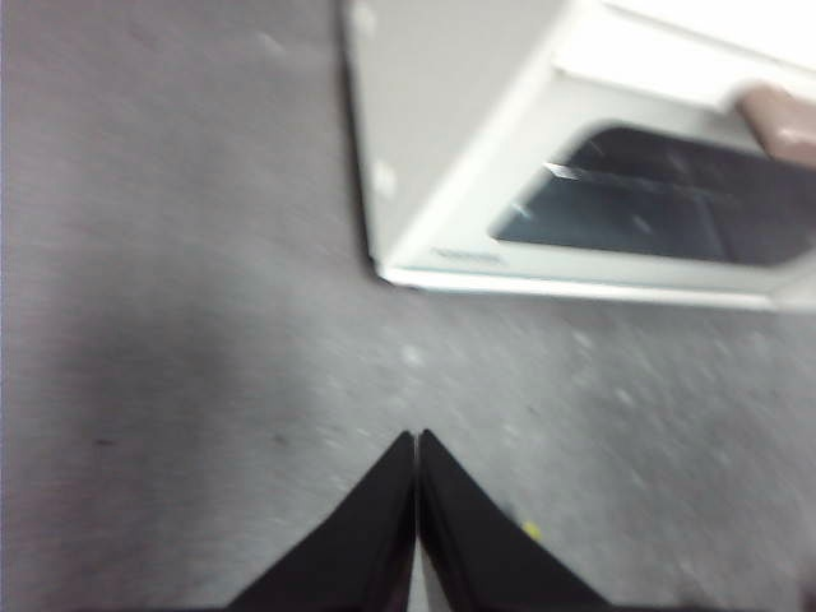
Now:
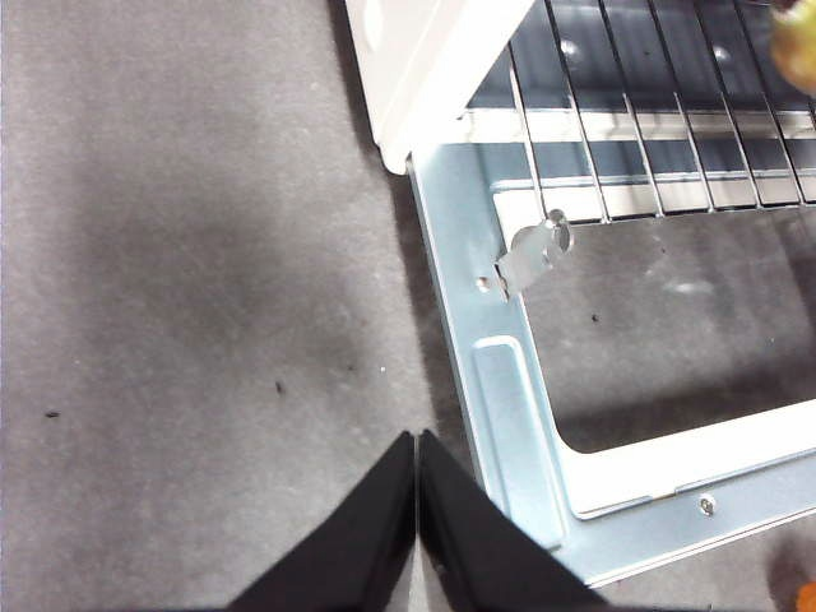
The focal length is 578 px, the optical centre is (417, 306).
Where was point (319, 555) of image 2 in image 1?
on the gripper
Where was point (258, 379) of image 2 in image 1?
[262, 430]
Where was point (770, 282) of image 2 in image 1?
[672, 395]
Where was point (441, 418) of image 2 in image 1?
hidden
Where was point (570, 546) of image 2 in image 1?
hidden
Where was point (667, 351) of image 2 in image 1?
[587, 441]
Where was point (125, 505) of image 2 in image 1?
[148, 519]
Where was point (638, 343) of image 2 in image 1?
[564, 432]
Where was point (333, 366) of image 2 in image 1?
[321, 426]
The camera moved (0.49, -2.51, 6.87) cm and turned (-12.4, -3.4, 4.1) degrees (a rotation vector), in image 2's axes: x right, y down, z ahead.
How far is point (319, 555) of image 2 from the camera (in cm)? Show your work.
Same point in image 1: it moves with the camera, so can't triangulate
Estimated depth ≈ 7.7 cm
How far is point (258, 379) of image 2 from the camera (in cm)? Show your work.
Same point in image 1: (262, 430)
Lens distortion: small
Without the rotation = (262, 430) rotated by (12.4, 3.4, -4.1) degrees = (306, 311)
Shift in y = 311 − 379 = -68 px
Pixels from centre = 311 − 306 = 5 px
Depth = (focal length × move down − pixels from centre × move ahead) / shift = (578 × (-2.51) − 5 × 6.87) / (-68) = (-1450.78 − 34.35) / (-68) = -1485.13 / (-68) = 21.8 cm
